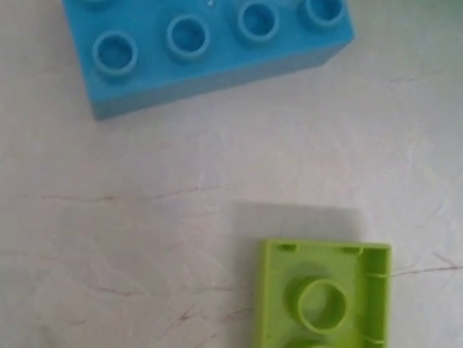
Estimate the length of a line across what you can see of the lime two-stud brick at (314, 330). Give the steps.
Actual size ≈ 3.4 cm
Edge pixels: (253, 328), (386, 334)
Size in the image = √((386 − 253)² + (334 − 328)²) = 133 px
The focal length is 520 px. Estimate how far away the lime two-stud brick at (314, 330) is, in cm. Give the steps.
Depth = focal length × actual size / size in the image = 520 × 3.4 / 133 = 13.3 cm
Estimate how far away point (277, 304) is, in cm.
13.0
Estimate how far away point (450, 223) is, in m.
0.143
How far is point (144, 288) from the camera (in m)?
0.130
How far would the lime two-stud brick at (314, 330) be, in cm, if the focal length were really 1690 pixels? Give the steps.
Depth = focal length × actual size / size in the image = 1690 × 3.4 / 133 = 43.2 cm
